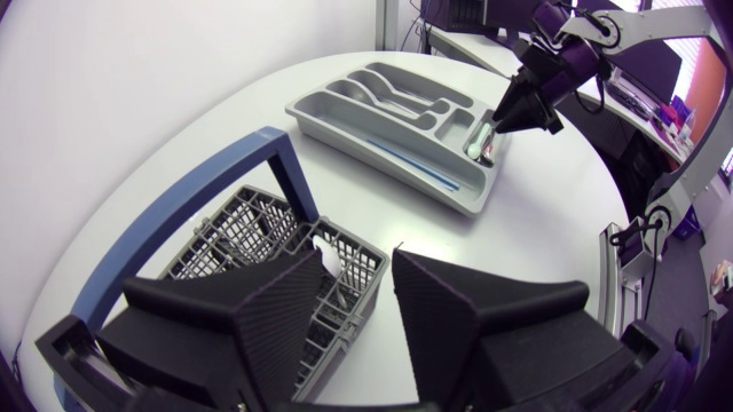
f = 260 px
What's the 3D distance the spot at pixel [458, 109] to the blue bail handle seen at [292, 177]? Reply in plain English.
The estimated distance from the blue bail handle seen at [292, 177] to the spot at pixel [458, 109] is 40.0 centimetres.
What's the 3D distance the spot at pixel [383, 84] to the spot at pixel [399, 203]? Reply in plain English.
The estimated distance from the spot at pixel [399, 203] to the spot at pixel [383, 84] is 29.4 centimetres.
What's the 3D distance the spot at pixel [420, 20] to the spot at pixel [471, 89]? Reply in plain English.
The estimated distance from the spot at pixel [471, 89] to the spot at pixel [420, 20] is 80.5 centimetres.
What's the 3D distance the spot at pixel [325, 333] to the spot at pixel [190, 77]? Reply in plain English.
The estimated distance from the spot at pixel [190, 77] to the spot at pixel [325, 333] is 62.4 centimetres.
